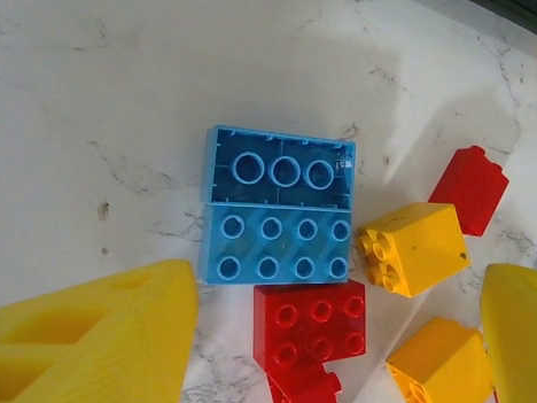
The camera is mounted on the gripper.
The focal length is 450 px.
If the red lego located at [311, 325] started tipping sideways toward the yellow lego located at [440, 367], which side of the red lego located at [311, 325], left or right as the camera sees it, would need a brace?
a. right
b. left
a. right
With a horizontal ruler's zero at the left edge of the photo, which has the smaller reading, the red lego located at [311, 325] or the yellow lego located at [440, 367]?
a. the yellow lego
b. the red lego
b. the red lego
